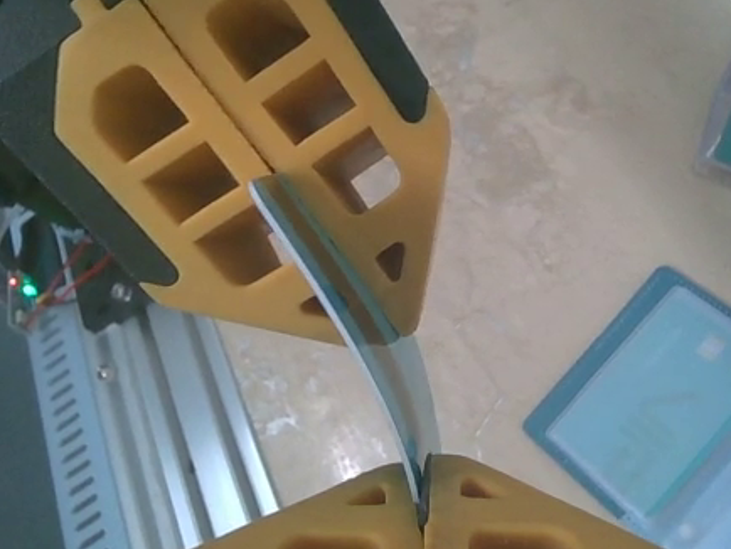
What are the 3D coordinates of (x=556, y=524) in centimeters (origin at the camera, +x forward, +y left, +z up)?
(7.1, -2.1, -2.7)

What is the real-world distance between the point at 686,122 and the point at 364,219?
0.978ft

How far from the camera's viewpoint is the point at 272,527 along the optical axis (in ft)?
0.242

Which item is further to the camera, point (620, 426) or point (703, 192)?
point (703, 192)

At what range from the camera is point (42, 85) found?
0.291ft

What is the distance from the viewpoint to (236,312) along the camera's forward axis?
101mm

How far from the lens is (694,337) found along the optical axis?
289mm

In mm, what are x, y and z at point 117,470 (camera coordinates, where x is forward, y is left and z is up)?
(400, 143, -113)

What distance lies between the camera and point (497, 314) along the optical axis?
1.111 feet

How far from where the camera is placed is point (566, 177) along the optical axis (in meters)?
0.349

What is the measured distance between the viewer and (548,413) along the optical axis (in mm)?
306

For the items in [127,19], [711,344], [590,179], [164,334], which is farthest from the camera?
[164,334]

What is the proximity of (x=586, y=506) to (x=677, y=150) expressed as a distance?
183 millimetres

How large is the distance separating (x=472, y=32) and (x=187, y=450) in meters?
0.305

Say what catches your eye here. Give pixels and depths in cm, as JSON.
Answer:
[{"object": "teal card", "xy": [667, 408], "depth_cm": 28.3}]

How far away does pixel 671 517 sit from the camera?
268 mm

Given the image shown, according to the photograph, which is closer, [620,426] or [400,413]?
[400,413]

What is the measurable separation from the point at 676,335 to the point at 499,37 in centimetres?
21.5
